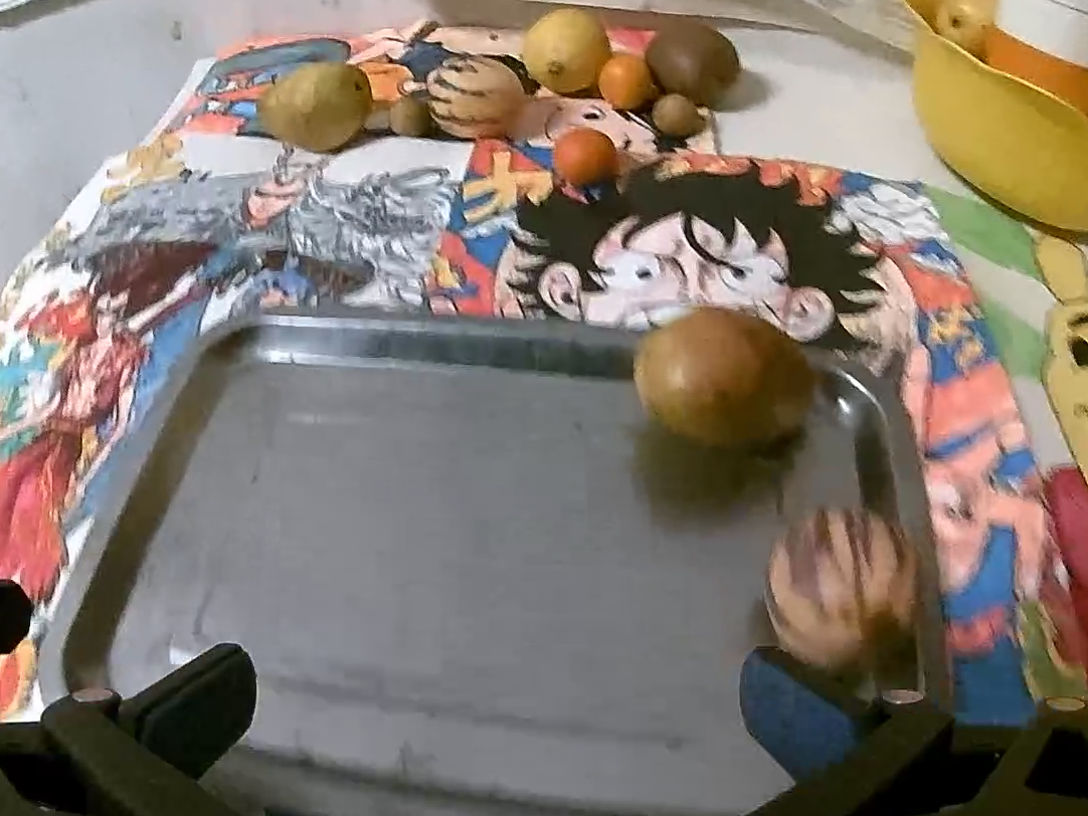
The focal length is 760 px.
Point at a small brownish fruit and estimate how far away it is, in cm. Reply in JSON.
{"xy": [720, 376], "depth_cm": 24.6}
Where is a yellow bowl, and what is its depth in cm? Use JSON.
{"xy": [1022, 145], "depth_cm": 30.1}
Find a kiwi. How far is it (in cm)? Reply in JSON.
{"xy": [692, 58], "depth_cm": 40.0}
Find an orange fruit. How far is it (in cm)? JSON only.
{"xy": [586, 158], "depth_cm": 36.9}
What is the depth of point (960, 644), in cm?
21.3
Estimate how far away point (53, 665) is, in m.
0.23
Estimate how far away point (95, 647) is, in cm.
24.4
